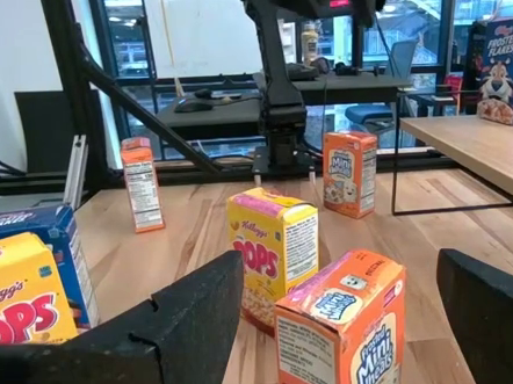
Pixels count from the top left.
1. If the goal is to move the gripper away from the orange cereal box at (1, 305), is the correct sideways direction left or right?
right
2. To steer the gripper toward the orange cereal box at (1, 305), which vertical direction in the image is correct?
down
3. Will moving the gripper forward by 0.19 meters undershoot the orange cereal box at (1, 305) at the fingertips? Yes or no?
no
